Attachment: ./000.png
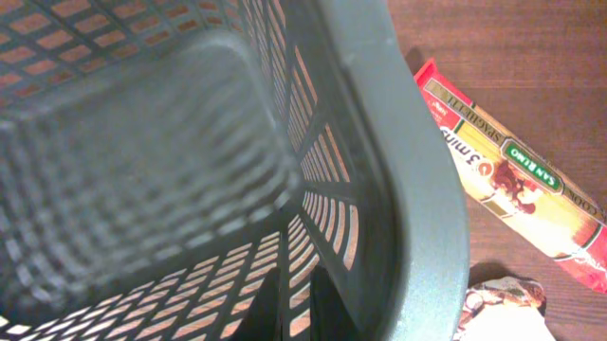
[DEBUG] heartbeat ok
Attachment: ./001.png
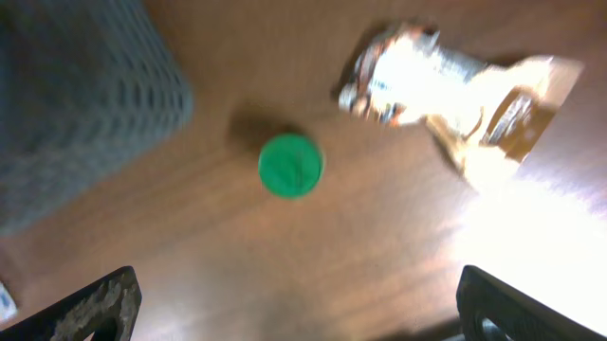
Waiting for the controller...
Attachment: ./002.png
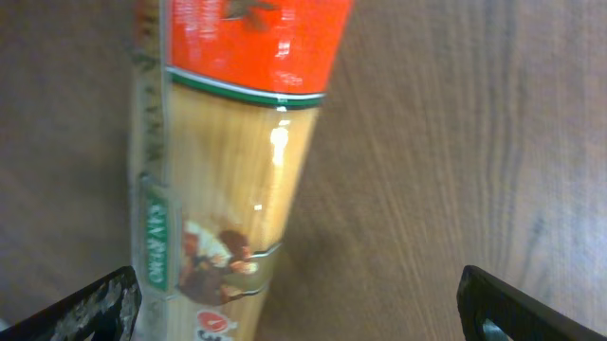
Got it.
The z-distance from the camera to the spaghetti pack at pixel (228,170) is 12.5 centimetres.
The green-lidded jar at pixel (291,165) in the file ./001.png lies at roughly 31.3 centimetres from the camera.
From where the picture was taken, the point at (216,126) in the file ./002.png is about 11.6 centimetres away.
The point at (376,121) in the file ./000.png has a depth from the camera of 8.2 centimetres.
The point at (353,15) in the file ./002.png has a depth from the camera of 12.2 centimetres.
